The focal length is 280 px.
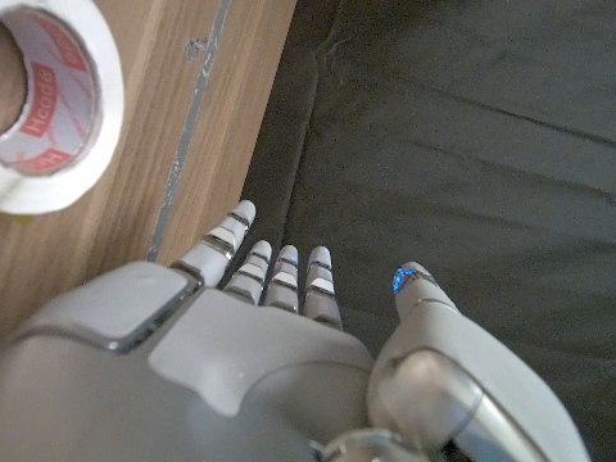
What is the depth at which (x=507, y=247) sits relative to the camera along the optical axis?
52.6cm

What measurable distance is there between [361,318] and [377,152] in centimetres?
27.6

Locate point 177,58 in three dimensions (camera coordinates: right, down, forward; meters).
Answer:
(-0.090, -0.109, 0.197)

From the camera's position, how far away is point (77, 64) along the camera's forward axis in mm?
98

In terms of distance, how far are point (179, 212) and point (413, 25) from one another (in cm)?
50.7

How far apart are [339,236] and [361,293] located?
102 mm

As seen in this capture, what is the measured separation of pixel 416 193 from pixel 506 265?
0.207 metres

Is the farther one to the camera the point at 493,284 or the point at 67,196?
the point at 493,284

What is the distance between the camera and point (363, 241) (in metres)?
0.509

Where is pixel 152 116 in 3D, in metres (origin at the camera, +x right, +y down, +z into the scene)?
(-0.101, -0.068, 0.184)

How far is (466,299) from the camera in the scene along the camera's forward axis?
1.720 ft

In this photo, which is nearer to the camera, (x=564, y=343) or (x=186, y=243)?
(x=186, y=243)

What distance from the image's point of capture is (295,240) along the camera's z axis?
1.640 feet

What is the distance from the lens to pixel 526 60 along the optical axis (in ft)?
1.719

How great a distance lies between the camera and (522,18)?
0.524m

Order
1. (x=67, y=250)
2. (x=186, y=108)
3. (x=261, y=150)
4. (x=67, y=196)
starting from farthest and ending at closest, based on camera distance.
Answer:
(x=261, y=150) > (x=186, y=108) > (x=67, y=250) > (x=67, y=196)

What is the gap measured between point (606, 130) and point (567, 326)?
0.336m

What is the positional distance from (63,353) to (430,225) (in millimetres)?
537

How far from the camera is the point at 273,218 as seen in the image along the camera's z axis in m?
0.497

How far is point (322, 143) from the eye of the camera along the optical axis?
19.81 inches

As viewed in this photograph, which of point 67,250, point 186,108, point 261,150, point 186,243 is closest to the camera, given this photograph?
point 67,250

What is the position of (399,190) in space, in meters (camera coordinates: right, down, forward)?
(0.162, -0.066, 0.511)

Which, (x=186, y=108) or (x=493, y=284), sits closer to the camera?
(x=186, y=108)
